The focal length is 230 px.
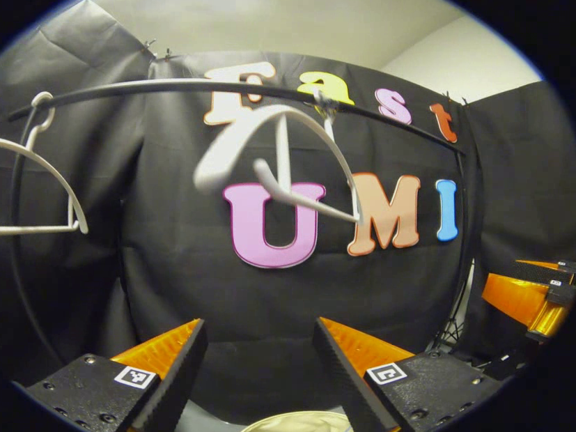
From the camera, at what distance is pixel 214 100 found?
639 mm

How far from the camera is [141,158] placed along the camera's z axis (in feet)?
1.82

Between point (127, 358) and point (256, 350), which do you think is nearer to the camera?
point (127, 358)

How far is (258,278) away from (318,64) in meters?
0.99

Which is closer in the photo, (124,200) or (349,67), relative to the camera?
(124,200)

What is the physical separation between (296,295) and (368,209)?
0.38 meters

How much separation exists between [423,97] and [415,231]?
808 millimetres

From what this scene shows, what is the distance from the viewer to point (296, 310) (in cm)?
64.6

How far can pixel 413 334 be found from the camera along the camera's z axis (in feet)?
2.16

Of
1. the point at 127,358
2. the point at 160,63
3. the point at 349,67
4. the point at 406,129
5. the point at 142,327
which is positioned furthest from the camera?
the point at 349,67

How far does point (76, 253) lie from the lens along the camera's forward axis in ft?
1.08

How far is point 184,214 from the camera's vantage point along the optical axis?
1.935ft

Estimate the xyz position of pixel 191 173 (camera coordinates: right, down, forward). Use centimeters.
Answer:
(-28.5, -14.5, 60.7)

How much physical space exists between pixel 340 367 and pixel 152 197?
2.140ft

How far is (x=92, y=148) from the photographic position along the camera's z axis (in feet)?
1.22

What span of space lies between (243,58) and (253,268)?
0.93 m

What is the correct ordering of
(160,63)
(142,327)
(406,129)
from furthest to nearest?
(160,63), (142,327), (406,129)

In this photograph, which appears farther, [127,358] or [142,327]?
[142,327]

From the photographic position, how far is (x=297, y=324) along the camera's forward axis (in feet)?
2.10

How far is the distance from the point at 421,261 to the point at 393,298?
0.19m

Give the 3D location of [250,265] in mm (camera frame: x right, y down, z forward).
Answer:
(-107, 162, 625)

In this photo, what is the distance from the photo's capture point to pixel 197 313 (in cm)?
56.8

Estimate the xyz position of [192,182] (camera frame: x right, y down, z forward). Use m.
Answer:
(-0.279, -0.116, 0.607)
